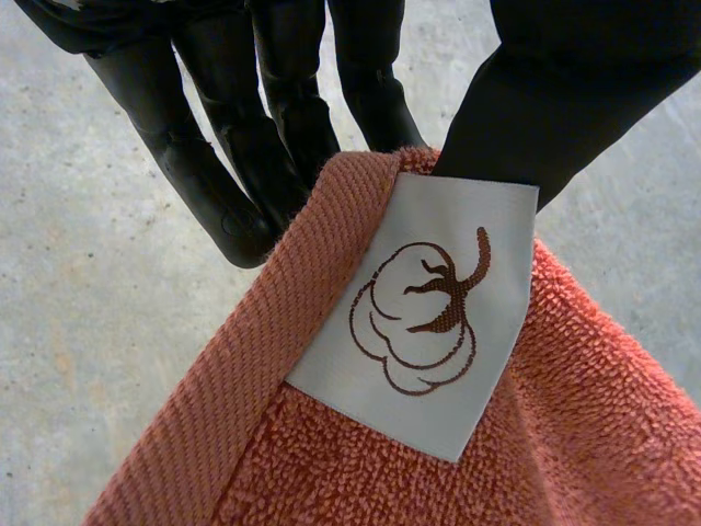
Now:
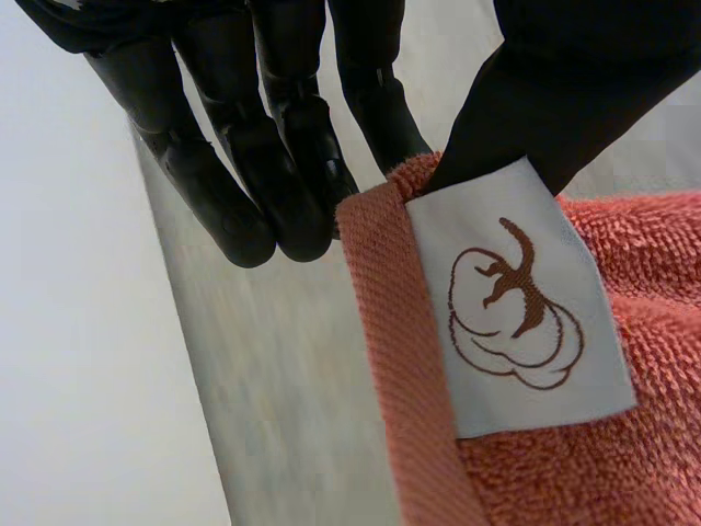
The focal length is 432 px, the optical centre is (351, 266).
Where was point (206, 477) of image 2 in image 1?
out of view
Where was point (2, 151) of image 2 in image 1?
out of view
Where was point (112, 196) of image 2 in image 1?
out of view
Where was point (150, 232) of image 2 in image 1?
out of view
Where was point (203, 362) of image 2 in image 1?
out of view
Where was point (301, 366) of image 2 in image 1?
[34, 497]
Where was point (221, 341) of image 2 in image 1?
out of view
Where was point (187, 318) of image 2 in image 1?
out of view
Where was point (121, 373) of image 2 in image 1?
out of view
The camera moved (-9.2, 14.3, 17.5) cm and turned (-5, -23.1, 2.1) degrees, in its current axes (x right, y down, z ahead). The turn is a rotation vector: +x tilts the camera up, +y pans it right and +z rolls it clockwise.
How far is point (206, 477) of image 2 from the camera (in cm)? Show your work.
Same point in image 1: out of view, so can't triangulate
Depth by eye ≈ 55.8 cm
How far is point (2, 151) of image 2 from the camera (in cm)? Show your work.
Same point in image 1: out of view, so can't triangulate
Depth by eye ≈ 52.5 cm
